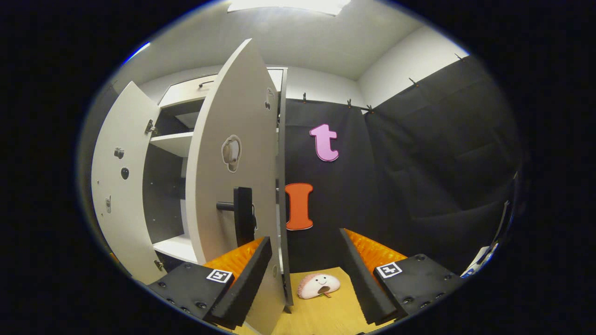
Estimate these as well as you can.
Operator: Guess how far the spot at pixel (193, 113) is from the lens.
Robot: About 46.2 cm
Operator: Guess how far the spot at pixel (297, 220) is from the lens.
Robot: About 79.2 cm
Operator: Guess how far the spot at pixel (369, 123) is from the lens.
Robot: About 106.7 cm
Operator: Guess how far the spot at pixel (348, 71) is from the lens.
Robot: About 173.9 cm
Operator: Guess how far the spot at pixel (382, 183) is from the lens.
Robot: About 91.2 cm
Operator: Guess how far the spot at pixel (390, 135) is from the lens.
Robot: About 87.2 cm
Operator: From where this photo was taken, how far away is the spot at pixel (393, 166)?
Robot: About 84.4 cm
